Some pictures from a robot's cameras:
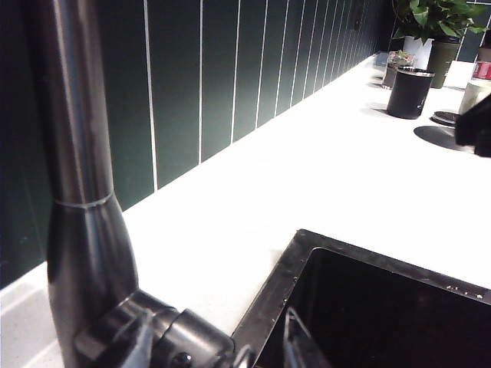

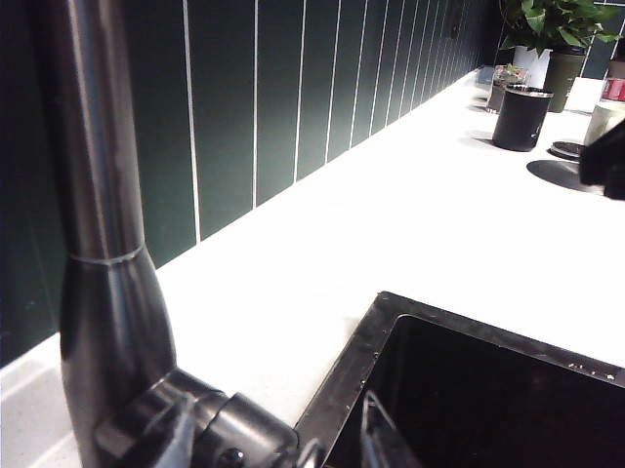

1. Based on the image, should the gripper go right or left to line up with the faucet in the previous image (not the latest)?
Left.
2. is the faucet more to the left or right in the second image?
Left.
